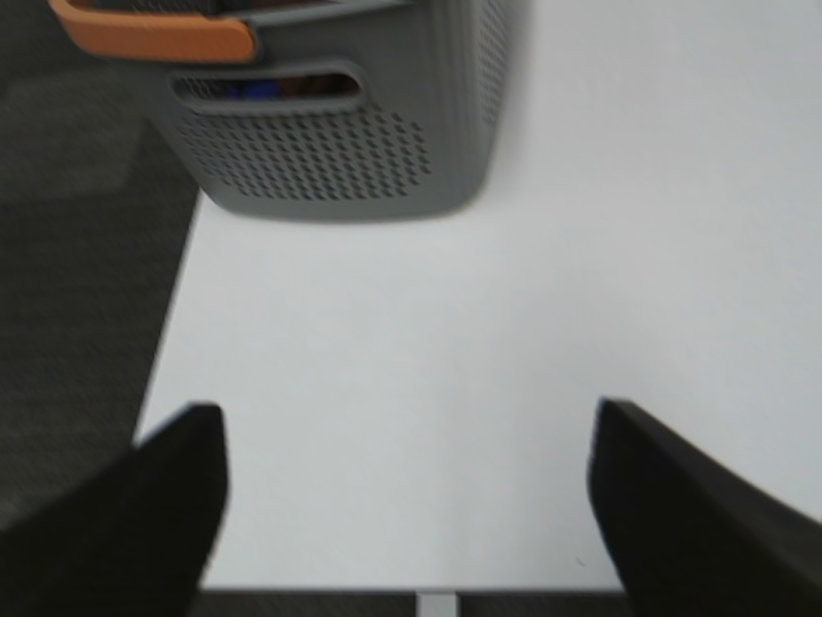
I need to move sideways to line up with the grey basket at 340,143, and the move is 0.041 metres left.
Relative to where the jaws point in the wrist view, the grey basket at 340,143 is 0.007 metres up.
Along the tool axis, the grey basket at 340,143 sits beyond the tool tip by 0.329 metres.
